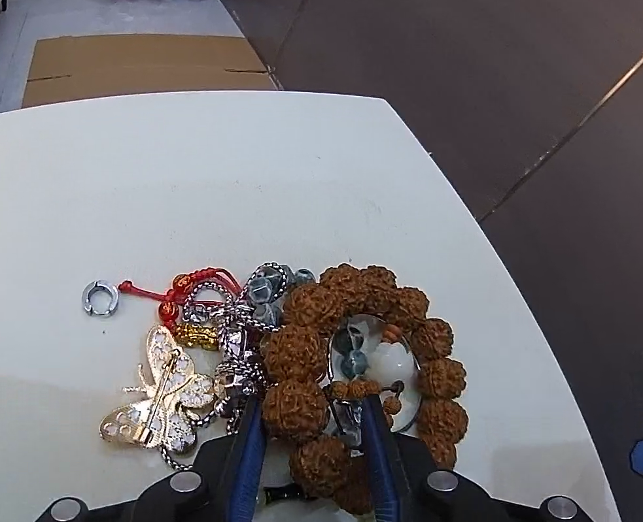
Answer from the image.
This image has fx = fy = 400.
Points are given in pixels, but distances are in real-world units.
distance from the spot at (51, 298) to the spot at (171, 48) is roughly 45.3 inches
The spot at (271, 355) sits 4.4 inches from the camera.
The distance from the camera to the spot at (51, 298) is 4.6 inches.
